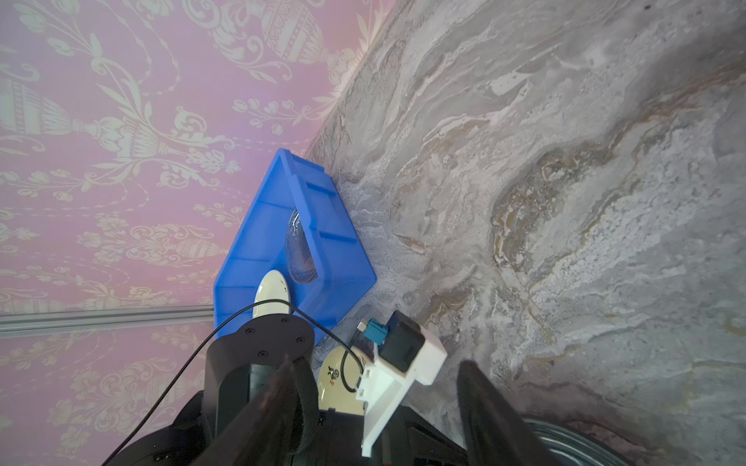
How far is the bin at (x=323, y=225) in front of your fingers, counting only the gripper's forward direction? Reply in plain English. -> Depth-wise, along the approach, the bin at (x=323, y=225) lies in front of the fingers by 251 millimetres.
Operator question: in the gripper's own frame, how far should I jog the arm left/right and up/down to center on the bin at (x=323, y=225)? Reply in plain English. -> To line the gripper up with the bin at (x=323, y=225) in its own frame, it should move 65 millimetres left and 68 millimetres down.
